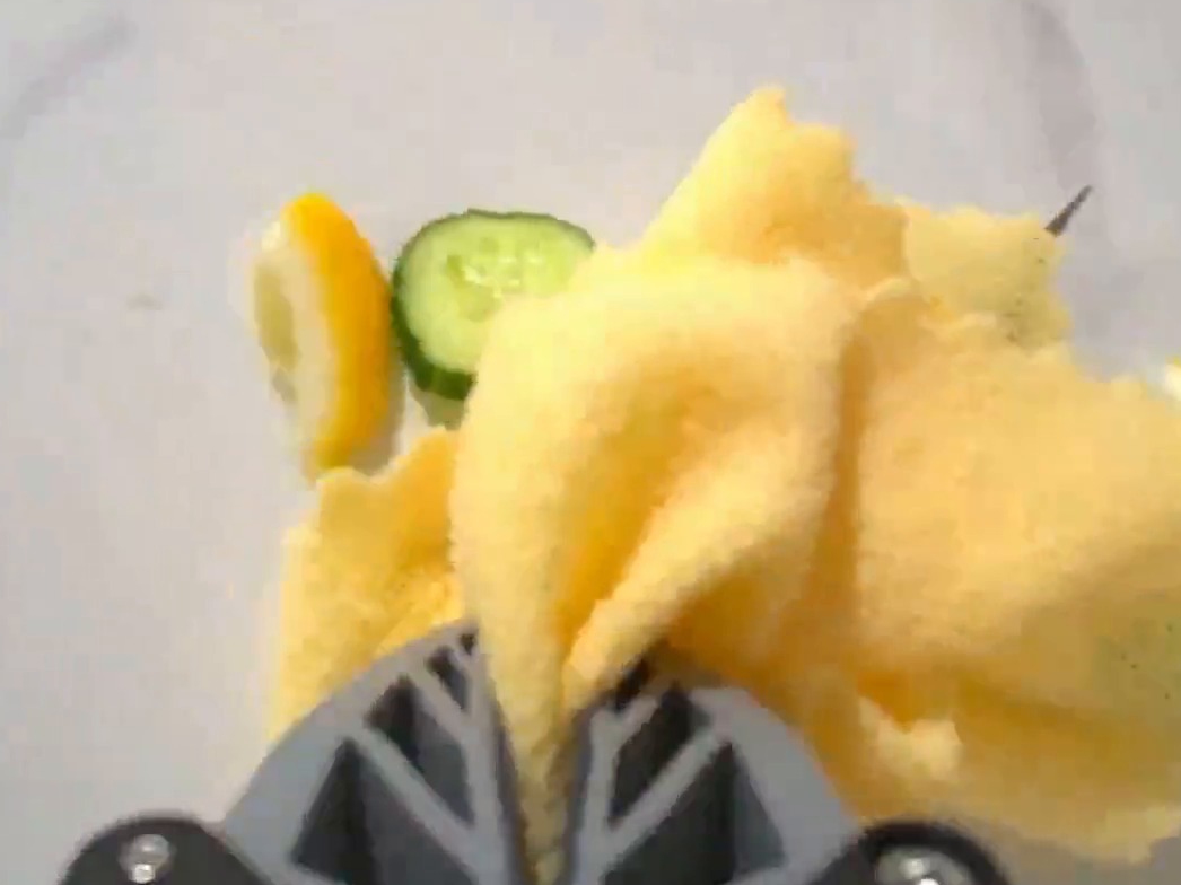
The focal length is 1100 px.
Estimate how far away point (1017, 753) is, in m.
0.124
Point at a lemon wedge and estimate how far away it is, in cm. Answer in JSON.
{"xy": [313, 288], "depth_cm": 12.8}
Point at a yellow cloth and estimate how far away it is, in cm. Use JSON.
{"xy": [804, 452], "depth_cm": 9.9}
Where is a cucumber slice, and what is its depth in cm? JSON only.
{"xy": [463, 264], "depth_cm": 13.9}
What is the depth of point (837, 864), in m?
0.072
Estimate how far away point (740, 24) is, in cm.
20.0
